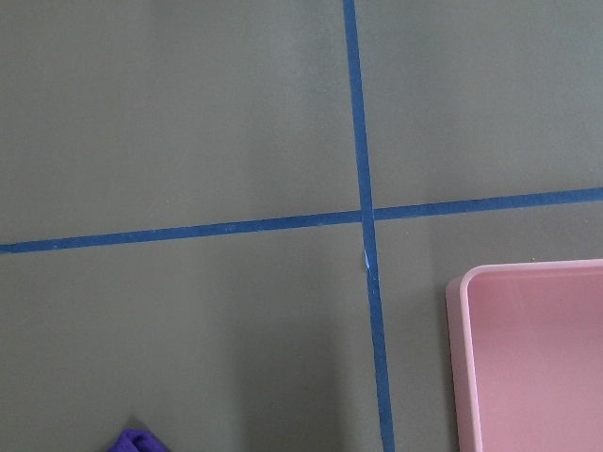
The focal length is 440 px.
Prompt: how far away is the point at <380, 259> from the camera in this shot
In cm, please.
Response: 37 centimeters

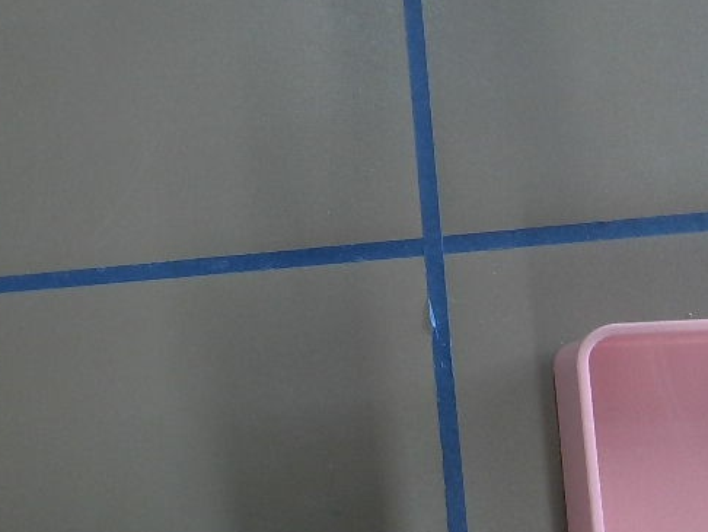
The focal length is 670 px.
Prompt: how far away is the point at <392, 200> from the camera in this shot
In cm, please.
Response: 38 centimeters

